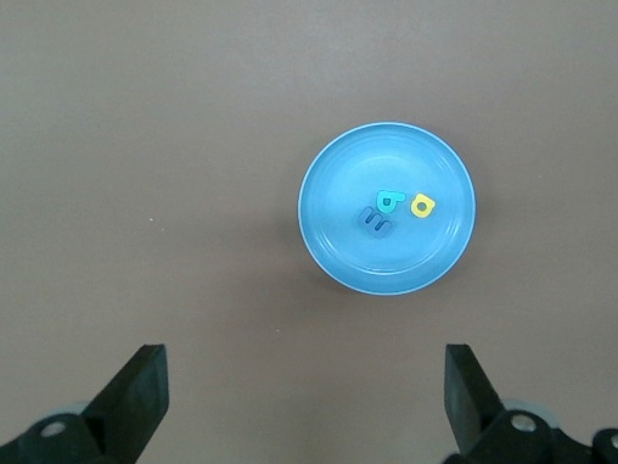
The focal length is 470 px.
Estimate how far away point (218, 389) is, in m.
0.59
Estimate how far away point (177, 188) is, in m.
0.56
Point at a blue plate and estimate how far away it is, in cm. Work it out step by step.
Location: (386, 201)
Edge pixels: (298, 208), (475, 208)
Span in the image = 475 - 298 = 177 px
True span: about 19.6 cm
Distance from the camera = focal length * true span / span in the image = 470 * 19.6 / 177 = 52.0 cm
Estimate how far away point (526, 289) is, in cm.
56.1
